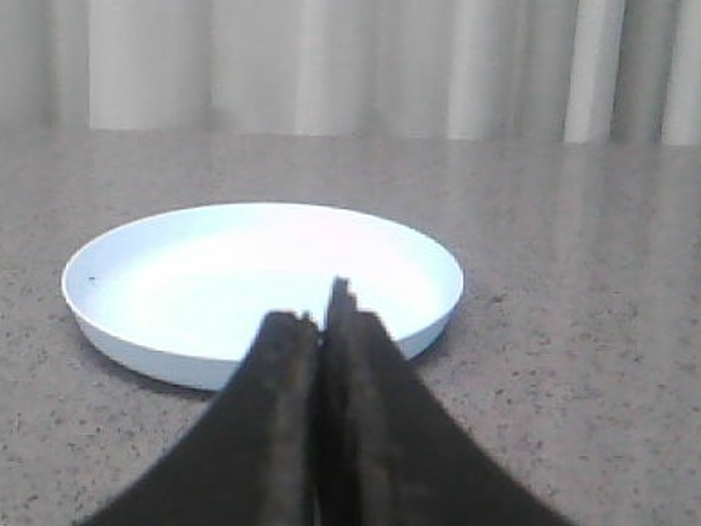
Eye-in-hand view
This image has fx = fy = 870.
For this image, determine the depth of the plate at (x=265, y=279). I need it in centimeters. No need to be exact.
45

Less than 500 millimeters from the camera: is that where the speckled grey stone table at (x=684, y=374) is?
Yes

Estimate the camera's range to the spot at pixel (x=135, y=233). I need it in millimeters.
457

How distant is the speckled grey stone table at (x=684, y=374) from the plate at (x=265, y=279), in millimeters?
201

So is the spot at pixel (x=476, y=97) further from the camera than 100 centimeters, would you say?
No

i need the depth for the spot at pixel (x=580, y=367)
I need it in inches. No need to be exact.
15

